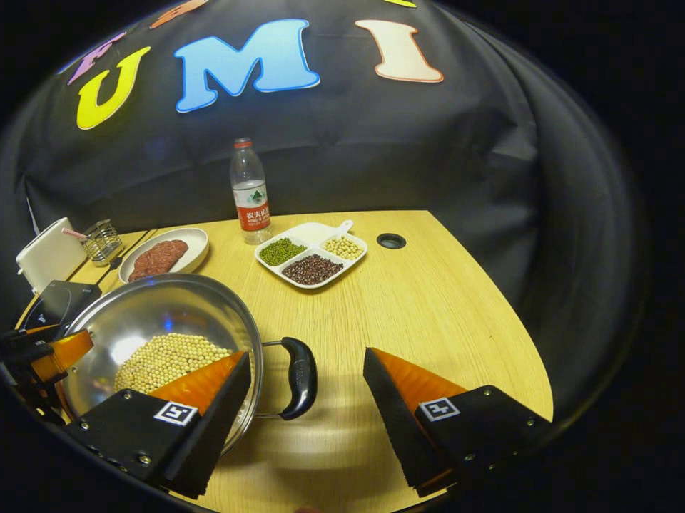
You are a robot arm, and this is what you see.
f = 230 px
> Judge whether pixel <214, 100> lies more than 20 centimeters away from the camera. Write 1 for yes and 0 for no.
1
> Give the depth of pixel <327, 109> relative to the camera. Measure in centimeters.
Maybe 39.8 centimeters.
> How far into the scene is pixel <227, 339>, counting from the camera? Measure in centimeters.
I'd say 20.1 centimeters.
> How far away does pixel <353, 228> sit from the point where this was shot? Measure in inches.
18.2 inches, roughly.
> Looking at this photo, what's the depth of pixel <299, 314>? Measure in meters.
Somewhere near 0.268 meters.
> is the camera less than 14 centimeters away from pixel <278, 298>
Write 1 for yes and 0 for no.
0
